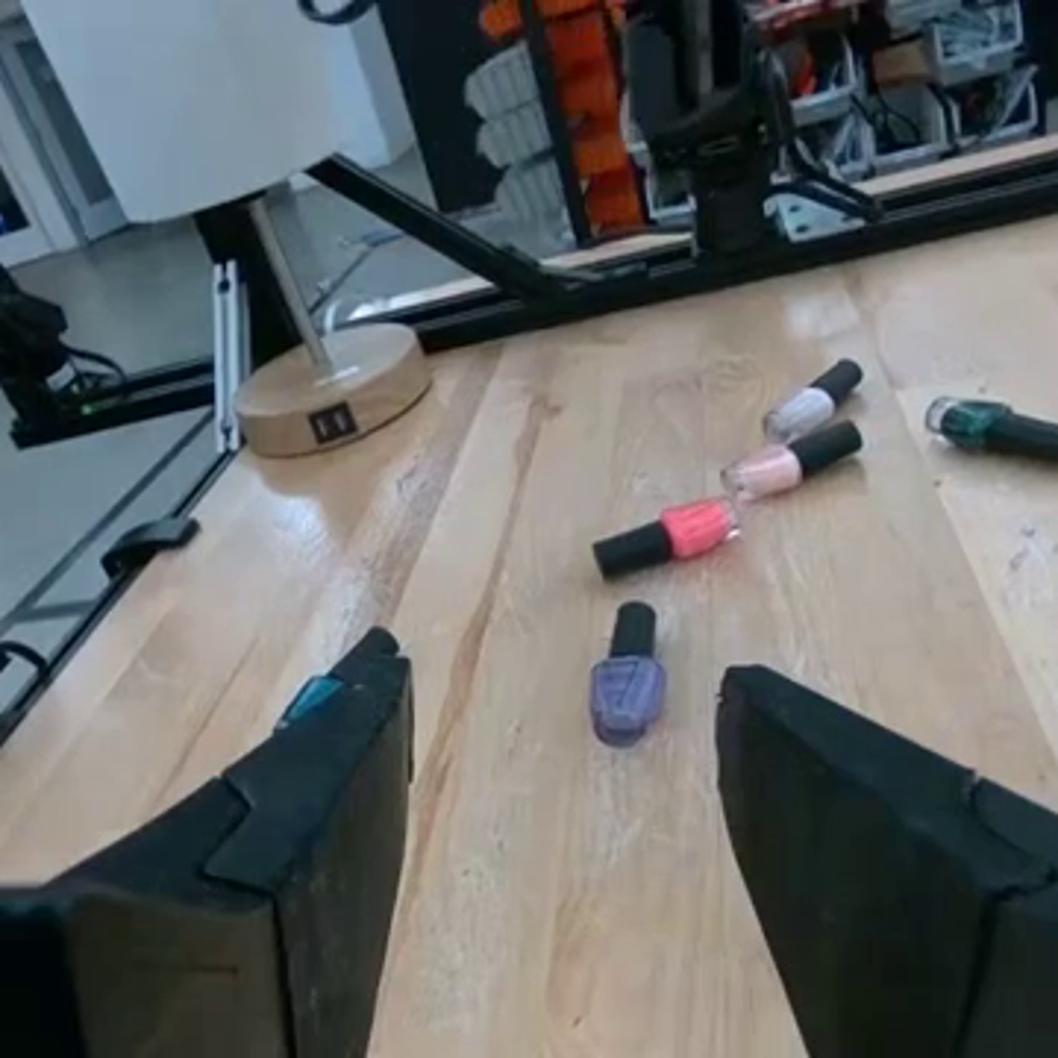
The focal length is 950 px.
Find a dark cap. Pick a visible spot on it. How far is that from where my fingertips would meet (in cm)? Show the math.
Where the fingertips would meet: at (558, 697), depth ≈ 10.9 cm
Dark cap: at (627, 553), depth ≈ 40.0 cm
Forward = object depth − fingertip depth = 40.0 − 10.9 = 29.1 cm
Right of the fingertips ≈ 5.7 cm
Down from the fingertips ≈ -1.1 cm
Straight-line distance = √(forward² + right² + down²) = √(29.1² + 5.7² + (-1.1)²) = 29.7 cm
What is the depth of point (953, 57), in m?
1.943
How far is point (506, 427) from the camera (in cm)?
57.4
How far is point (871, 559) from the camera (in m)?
0.364
